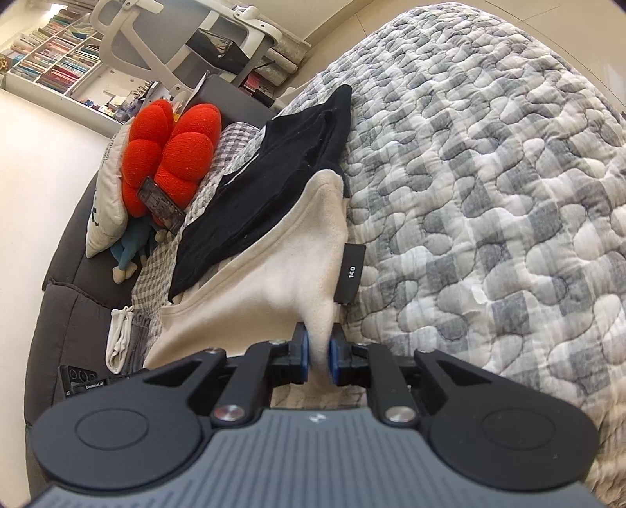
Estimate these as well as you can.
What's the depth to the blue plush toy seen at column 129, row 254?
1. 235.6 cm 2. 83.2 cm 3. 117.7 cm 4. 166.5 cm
2. 83.2 cm
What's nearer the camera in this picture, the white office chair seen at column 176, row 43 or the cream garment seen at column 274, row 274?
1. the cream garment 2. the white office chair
1. the cream garment
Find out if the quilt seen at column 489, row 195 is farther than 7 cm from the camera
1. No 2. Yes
2. Yes
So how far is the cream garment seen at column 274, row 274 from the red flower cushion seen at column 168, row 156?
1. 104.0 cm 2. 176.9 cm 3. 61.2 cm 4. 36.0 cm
3. 61.2 cm
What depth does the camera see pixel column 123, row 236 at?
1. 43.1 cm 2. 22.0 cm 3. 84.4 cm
3. 84.4 cm
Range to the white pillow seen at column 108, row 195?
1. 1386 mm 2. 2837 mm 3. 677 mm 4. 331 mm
3. 677 mm
